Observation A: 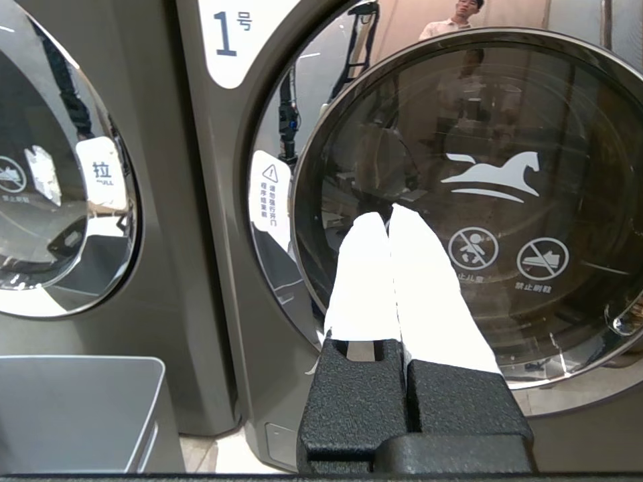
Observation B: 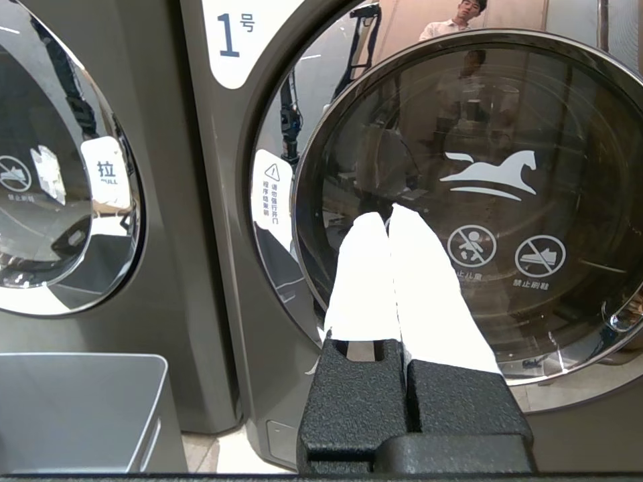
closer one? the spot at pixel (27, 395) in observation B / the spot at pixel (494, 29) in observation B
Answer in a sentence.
It looks like the spot at pixel (494, 29) in observation B is nearer.
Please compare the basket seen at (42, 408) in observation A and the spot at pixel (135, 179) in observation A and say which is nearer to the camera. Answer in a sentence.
The closer one is the spot at pixel (135, 179) in observation A.
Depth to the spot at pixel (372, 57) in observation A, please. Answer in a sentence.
It's about 40.2 centimeters away.
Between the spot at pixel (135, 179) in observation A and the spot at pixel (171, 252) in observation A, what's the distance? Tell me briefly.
approx 11.6 centimeters
